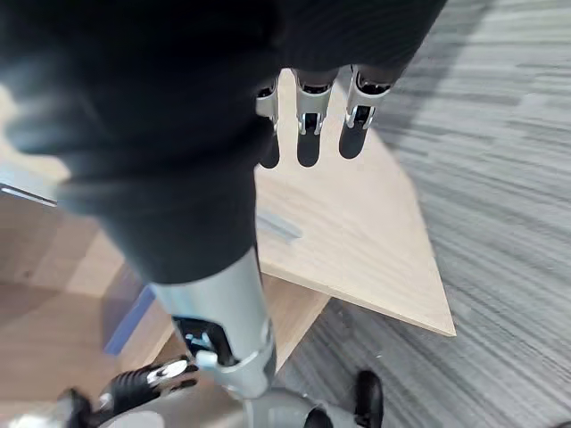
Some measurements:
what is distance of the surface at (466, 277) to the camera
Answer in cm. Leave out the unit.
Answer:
66.2
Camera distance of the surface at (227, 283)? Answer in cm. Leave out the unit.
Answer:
8.1
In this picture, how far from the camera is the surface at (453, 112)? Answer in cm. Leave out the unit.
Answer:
83.8
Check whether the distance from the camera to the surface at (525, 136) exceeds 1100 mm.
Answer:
nope
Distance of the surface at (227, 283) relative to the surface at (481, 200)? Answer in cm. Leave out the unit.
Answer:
83.2
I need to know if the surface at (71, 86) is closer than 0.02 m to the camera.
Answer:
nope
